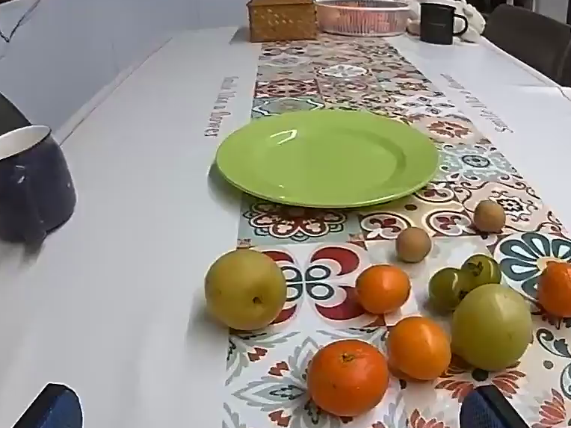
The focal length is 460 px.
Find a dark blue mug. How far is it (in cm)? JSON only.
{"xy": [24, 177], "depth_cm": 33.8}
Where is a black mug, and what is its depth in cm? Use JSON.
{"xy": [435, 15], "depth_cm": 92.3}
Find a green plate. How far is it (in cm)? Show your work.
Position in the image: (319, 160)
Opposite edges: (216, 158), (437, 158)
Apparent size = 437 - 216 = 221 px
Actual size ≈ 21.7 cm
Distance = focal length · actual size / apparent size = 460 · 21.7 / 221 = 45.2 cm
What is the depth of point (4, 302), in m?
0.32
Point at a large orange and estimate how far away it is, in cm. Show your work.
Position in the image: (348, 372)
Opposite edges: (307, 377), (388, 377)
Apparent size = 388 - 307 = 81 px
Actual size ≈ 4.1 cm
Distance = focal length · actual size / apparent size = 460 · 4.1 / 81 = 23.3 cm
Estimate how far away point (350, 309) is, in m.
0.30
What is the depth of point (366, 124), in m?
0.50
